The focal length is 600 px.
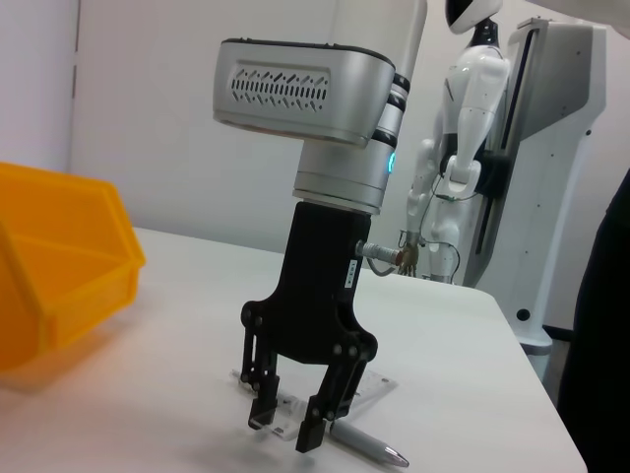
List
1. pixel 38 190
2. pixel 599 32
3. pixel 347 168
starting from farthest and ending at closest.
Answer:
pixel 599 32 > pixel 38 190 > pixel 347 168

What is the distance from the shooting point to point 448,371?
0.529 meters

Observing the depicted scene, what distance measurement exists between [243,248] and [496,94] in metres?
1.195

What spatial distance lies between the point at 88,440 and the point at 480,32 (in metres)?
1.853

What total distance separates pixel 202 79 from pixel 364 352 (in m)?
0.566

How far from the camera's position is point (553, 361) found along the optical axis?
2379 mm

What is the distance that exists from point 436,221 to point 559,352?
1084 mm

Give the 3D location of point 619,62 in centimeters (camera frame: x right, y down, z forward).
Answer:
(121.8, -69.0, 236.8)

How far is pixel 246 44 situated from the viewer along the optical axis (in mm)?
319

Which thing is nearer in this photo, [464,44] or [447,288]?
[447,288]

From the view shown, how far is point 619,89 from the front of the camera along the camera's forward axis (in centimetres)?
239.7

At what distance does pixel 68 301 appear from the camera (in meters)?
0.403

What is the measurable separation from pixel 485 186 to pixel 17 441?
1.667 m

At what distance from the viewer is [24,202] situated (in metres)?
0.508

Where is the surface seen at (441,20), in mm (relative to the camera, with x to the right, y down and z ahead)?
(478, -787, 2173)

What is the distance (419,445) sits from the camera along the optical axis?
40.8cm

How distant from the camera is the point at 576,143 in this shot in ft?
5.963

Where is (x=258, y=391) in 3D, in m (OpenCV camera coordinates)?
(-0.031, 0.095, 0.374)

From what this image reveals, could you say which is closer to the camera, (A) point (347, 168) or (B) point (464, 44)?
(A) point (347, 168)

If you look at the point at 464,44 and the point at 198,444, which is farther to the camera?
the point at 464,44

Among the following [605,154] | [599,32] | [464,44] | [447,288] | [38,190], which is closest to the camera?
[38,190]

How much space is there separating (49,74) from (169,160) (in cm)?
18.0

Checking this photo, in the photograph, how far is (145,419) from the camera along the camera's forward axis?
0.390 meters
